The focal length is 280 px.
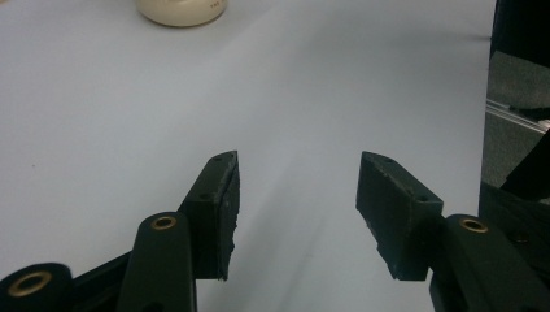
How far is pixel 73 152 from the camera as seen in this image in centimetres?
21.1

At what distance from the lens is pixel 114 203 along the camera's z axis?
7.55 inches

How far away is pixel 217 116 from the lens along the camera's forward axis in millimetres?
242

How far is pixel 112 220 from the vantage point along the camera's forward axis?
185mm

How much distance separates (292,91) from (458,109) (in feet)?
0.534

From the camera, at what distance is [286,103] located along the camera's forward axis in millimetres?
257

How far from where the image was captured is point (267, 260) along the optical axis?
7.08 inches

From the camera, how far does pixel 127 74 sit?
0.853 feet

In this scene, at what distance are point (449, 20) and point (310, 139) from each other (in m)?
0.283

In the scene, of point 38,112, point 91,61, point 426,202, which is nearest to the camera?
point 426,202

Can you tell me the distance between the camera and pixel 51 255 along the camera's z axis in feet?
0.560

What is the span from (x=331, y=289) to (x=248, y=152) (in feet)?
0.372

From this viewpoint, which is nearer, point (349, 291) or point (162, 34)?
point (349, 291)

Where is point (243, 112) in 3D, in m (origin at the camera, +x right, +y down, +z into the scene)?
(-0.028, -0.038, 0.247)

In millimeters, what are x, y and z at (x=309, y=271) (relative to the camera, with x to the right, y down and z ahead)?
(22, 73, 178)

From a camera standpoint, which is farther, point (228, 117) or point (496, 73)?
point (496, 73)

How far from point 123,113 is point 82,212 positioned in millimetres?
88

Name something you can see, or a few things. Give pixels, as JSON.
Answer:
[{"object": "holder", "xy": [180, 11]}]
